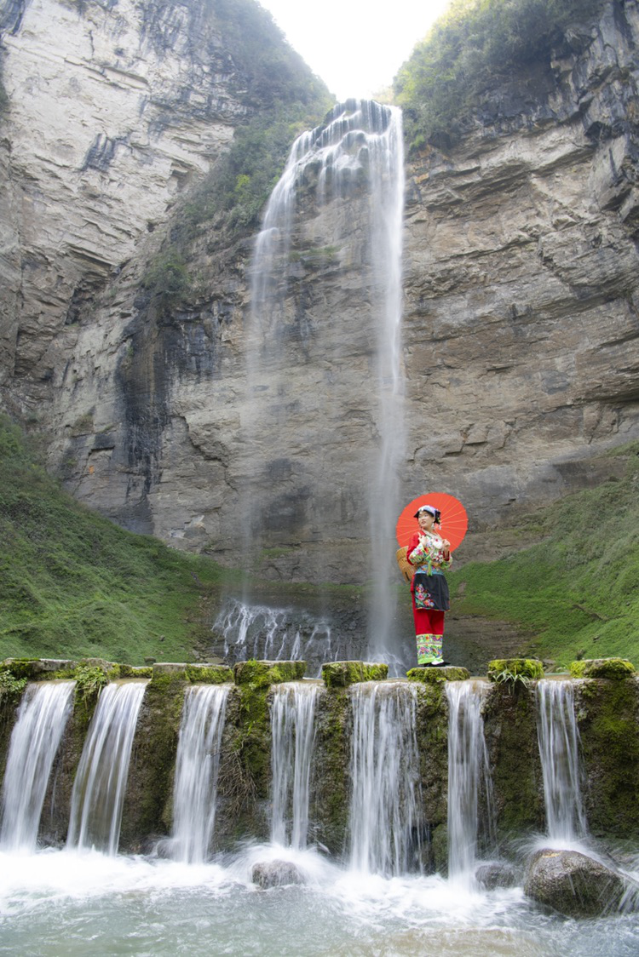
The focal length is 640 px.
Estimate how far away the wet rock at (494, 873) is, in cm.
545.3
